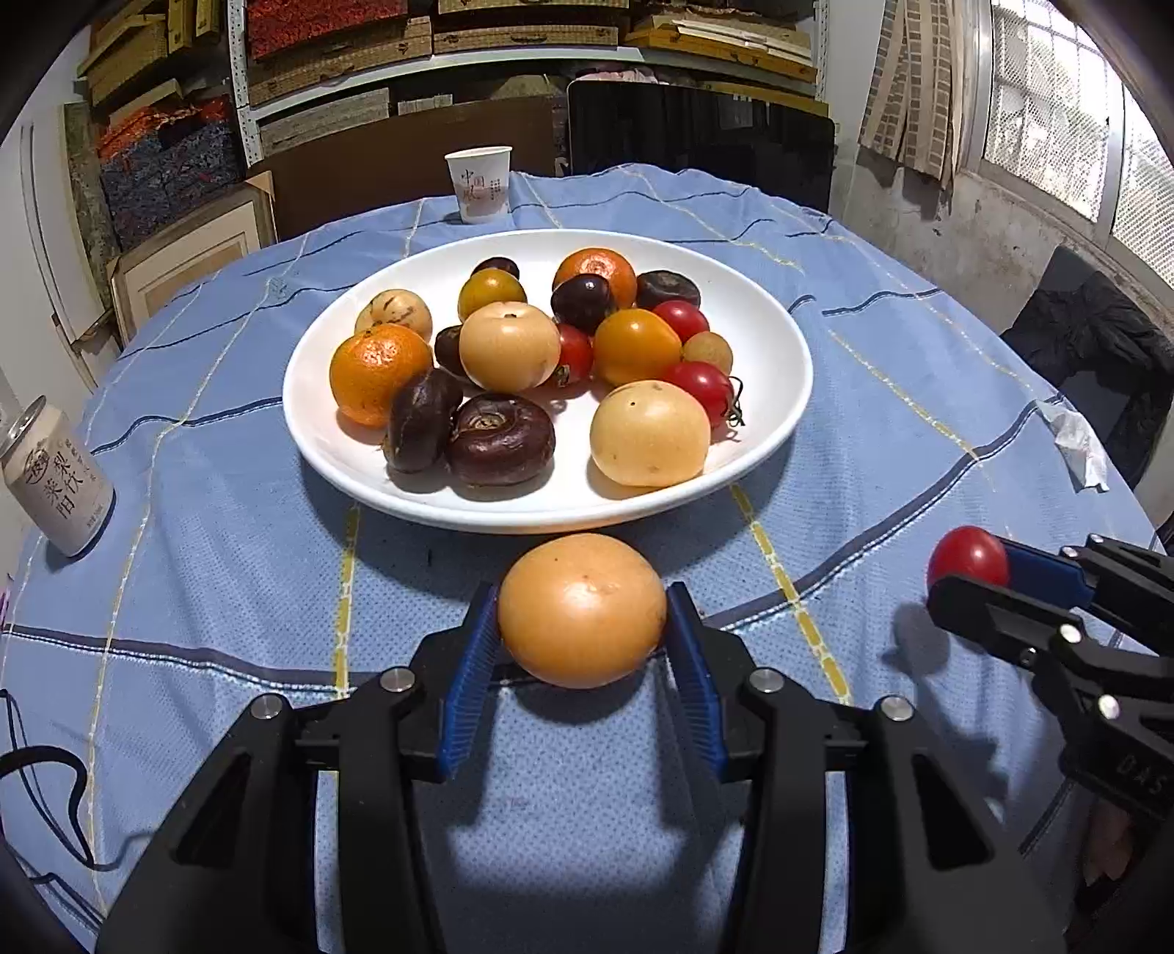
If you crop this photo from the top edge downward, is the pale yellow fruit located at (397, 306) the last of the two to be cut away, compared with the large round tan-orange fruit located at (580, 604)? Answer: no
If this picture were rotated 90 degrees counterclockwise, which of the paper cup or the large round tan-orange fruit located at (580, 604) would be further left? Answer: the paper cup
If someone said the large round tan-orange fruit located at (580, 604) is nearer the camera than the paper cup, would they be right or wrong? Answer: right
